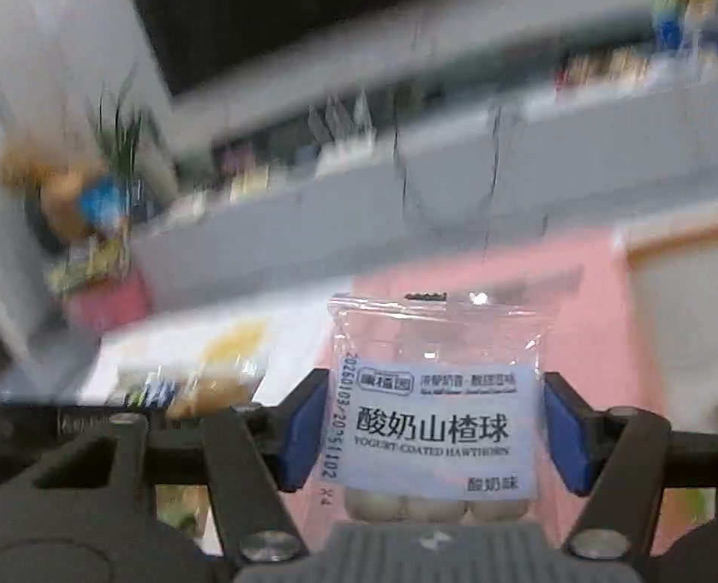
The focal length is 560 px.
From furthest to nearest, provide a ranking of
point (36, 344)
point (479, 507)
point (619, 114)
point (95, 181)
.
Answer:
point (36, 344), point (95, 181), point (619, 114), point (479, 507)

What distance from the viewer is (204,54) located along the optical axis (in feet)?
5.591

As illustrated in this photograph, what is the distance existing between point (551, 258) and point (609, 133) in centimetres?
101.3

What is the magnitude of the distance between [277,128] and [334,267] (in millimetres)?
531

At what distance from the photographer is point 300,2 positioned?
153.3 centimetres

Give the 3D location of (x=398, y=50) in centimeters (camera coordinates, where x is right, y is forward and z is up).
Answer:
(10.6, 161.6, 73.6)

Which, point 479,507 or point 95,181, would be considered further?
point 95,181

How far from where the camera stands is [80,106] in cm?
205.2

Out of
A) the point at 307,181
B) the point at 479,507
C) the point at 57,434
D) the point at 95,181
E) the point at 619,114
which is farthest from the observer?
the point at 95,181

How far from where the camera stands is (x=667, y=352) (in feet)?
1.015

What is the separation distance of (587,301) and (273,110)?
1616mm

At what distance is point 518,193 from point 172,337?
108.3 centimetres

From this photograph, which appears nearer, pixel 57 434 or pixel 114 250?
pixel 57 434

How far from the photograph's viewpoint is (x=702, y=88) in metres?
1.180

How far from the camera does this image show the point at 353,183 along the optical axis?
1.611m

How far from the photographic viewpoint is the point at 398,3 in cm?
145.9

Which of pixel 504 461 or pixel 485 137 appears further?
pixel 485 137

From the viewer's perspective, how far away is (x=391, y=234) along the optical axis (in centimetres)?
166.0

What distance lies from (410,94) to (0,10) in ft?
6.333

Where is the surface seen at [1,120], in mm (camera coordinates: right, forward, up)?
(-1753, 2224, 764)

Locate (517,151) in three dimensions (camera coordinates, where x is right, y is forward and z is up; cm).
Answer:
(41.8, 142.7, 37.3)

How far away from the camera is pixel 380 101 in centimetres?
169.5

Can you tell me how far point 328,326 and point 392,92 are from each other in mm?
1287
